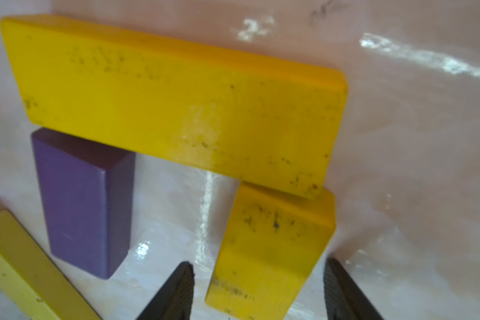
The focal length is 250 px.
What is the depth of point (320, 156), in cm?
6.3
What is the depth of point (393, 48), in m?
0.064
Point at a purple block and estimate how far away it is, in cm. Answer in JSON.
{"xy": [79, 200], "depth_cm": 8.9}
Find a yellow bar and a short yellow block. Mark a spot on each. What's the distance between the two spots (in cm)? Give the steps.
Yellow bar: pixel (175, 101), depth: about 6.4 cm
Short yellow block: pixel (271, 250), depth: about 7.9 cm
Offset in the image plane: about 5.0 cm
Depth offset = 7.9 - 6.4 = 1.5 cm
Total distance = sqrt(offset in the image plane^2 + depth offset^2) = sqrt(5.0^2 + 1.5^2) = 5.2 cm
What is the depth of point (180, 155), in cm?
7.1
